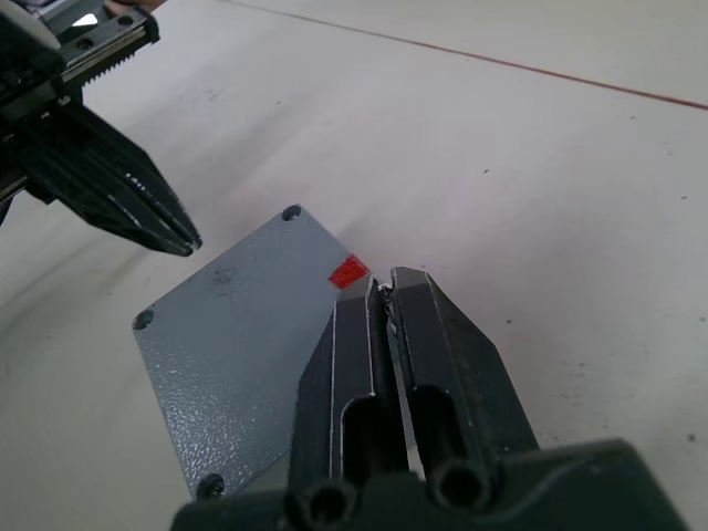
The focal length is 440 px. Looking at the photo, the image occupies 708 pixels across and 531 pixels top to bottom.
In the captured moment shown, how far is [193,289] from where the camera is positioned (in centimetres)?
13.5

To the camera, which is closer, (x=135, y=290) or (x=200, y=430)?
(x=200, y=430)

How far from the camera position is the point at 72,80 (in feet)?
0.515

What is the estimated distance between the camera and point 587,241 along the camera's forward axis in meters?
0.165

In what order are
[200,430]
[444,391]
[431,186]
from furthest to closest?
[431,186] > [200,430] > [444,391]

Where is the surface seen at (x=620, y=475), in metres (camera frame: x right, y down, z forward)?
(0.028, 0.023, 0.046)

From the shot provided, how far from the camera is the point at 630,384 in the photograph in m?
0.131

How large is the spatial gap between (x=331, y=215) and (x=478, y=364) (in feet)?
0.460

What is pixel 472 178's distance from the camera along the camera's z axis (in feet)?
0.648

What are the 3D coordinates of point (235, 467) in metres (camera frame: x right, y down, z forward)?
(-0.027, 0.046, 0.097)

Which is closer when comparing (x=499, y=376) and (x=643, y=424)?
(x=499, y=376)

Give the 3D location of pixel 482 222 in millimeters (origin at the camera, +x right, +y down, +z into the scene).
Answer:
(54, -17, 180)

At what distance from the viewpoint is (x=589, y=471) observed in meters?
0.047

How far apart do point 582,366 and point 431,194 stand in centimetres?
9.5

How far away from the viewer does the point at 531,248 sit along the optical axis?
6.60 inches

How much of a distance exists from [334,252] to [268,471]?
0.062m

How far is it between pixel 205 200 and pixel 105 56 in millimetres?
82

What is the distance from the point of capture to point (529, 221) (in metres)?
0.176

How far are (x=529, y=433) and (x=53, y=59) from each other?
0.172 metres

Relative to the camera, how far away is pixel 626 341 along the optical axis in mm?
139

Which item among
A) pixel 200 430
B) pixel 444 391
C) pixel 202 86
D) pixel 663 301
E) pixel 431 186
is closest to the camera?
pixel 444 391

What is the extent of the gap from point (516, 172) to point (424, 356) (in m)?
0.153
